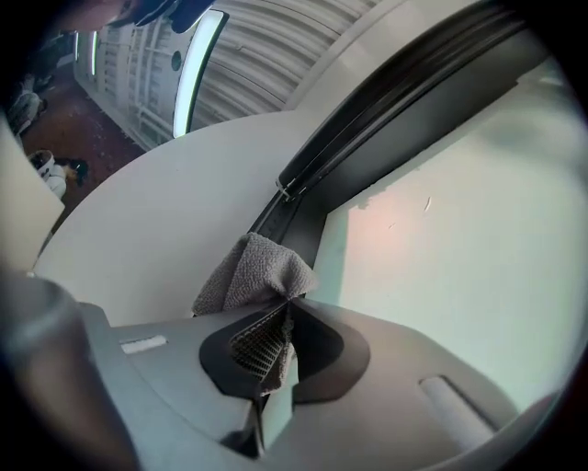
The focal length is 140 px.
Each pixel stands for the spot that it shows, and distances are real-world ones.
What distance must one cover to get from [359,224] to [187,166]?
32.9cm

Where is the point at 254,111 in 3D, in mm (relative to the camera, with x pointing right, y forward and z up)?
(-368, 1063, 1166)

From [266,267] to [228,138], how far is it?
0.39 meters

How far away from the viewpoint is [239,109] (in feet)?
3.48

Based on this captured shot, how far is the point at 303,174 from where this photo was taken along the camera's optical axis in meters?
0.21

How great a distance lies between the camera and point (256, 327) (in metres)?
0.07

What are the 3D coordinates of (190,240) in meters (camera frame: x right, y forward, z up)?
(-0.162, 0.190, -0.013)

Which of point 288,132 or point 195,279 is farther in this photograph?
point 288,132

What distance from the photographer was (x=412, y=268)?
3.26 inches

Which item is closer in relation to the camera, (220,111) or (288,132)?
(288,132)

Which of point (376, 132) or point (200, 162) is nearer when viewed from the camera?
point (376, 132)

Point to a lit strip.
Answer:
[198, 60]

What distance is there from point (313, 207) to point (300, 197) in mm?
31

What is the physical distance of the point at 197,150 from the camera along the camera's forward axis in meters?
0.25

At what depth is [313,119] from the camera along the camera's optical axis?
818 mm

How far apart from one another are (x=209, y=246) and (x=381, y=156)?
292 millimetres

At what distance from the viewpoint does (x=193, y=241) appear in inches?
7.57

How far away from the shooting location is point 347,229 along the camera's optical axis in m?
0.18
